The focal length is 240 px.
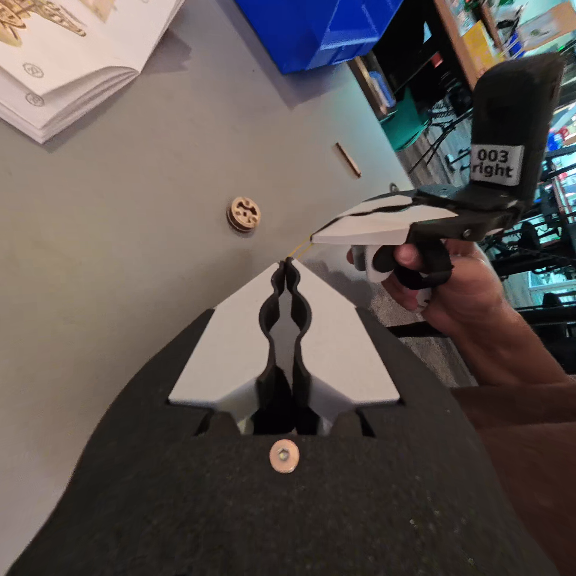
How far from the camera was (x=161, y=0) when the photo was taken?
157 mm

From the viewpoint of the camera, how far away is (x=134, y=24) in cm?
15.9

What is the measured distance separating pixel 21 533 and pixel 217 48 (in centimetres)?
34.5

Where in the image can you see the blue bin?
(311, 31)

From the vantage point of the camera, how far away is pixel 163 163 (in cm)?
16.8

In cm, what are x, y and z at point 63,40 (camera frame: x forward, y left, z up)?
(12.5, 11.6, 12.8)

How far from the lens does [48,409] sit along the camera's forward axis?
4.28 inches

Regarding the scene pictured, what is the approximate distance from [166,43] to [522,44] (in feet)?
7.80

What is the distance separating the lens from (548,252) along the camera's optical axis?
7.102 ft

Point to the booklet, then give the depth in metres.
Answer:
(62, 62), 0.121 metres

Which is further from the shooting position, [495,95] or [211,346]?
[495,95]

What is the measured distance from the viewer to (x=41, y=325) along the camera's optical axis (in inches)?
4.48

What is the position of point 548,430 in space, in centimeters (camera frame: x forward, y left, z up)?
(23.6, -25.4, -13.9)

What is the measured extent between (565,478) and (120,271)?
373 millimetres

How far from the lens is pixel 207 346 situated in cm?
7.9

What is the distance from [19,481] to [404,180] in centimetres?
51.9

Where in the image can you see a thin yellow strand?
[301,251]

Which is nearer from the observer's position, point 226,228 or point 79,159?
point 79,159

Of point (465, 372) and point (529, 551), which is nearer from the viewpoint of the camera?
point (529, 551)

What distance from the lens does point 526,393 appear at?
0.27m
